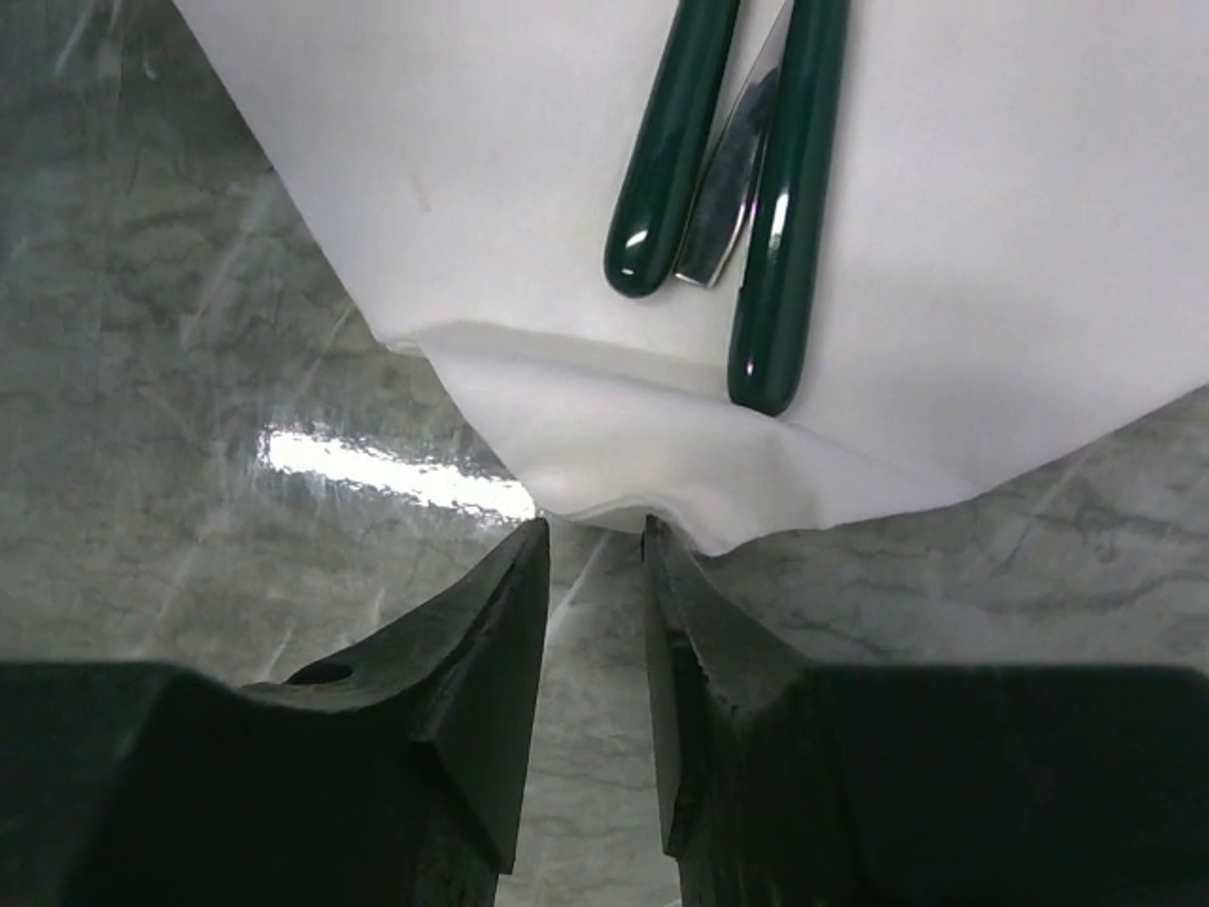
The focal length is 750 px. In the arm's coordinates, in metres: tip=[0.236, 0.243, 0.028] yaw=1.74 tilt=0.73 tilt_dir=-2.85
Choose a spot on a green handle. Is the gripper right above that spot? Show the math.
Green handle: at (652, 212)
Spot straight below the gripper: (602, 524)
Gap right in the image ≈ 0.011 m
Gap up in the image ≈ 0.065 m
Image right, in the arm's axes = (cos(yaw), sin(yaw)) = (cos(1.74), sin(1.74)) = (-0.168, 0.986)
Image up, in the arm's axes = (-sin(yaw), cos(yaw)) = (-0.986, -0.168)
Move = gap right * image right + gap up * image up = 0.011 * (-0.168, 0.986) + 0.065 * (-0.986, -0.168) = (-0.066, 0.000) m
Goal = tip + move = (0.236, 0.243) + (-0.066, 0.000) = (0.170, 0.243) m
Length of the move = sqrt((-0.066)^2 + 0.000^2) = 0.066 m
Lined up (within 0.02 m)? 0.066 >= 0.02, so no
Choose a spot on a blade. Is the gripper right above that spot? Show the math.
Blade: at (732, 174)
Spot straight below the gripper: (602, 524)
Gap right in the image ≈ 0.026 m
Gap up in the image ≈ 0.073 m
Image right, in the arm's axes = (cos(yaw), sin(yaw)) = (cos(1.74), sin(1.74)) = (-0.168, 0.986)
Image up, in the arm's axes = (-sin(yaw), cos(yaw)) = (-0.986, -0.168)
Move = gap right * image right + gap up * image up = 0.026 * (-0.168, 0.986) + 0.073 * (-0.986, -0.168) = (-0.076, 0.013) m
Goal = tip + move = (0.236, 0.243) + (-0.076, 0.013) = (0.160, 0.256) m
Length of the move = sqrt((-0.076)^2 + 0.013^2) = 0.077 m
Lined up (within 0.02 m)? 0.077 >= 0.02, so no
